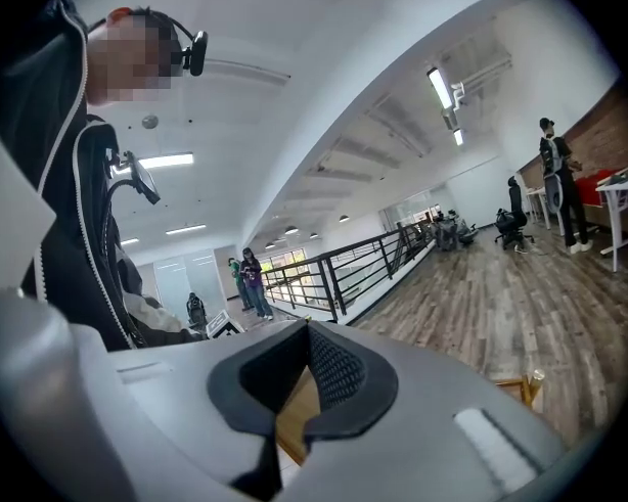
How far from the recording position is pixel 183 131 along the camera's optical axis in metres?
1.69

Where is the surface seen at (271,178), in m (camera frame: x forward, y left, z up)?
(2.479, 0.736, 1.264)

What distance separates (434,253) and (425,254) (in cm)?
25.9

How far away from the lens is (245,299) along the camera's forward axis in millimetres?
4278

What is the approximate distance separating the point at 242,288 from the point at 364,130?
5.47m

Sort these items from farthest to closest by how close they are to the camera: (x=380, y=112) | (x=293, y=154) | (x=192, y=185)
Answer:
(x=192, y=185) > (x=380, y=112) > (x=293, y=154)

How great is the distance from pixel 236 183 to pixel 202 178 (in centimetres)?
96.4

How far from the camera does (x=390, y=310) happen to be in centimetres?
195.2

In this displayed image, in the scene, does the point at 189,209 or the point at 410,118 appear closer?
the point at 410,118

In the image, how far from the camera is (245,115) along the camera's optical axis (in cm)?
195.3

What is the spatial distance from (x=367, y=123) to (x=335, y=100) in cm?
266.4

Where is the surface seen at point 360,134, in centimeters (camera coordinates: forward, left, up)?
(334.7, -123.2, 301.3)

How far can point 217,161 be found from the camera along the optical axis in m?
2.75

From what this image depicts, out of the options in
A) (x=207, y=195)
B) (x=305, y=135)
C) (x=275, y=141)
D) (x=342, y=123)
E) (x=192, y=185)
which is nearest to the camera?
(x=342, y=123)

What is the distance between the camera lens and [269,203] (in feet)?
8.84

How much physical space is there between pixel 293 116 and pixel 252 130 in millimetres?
1245

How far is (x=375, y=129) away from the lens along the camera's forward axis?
10.430ft

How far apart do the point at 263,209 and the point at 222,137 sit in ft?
5.38

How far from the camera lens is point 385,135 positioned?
3.46 m

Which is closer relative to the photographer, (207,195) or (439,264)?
(439,264)

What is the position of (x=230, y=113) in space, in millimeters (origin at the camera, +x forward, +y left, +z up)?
(1815, 1362, 2248)

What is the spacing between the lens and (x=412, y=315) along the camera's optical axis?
160.0cm

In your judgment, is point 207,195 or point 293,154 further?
point 207,195
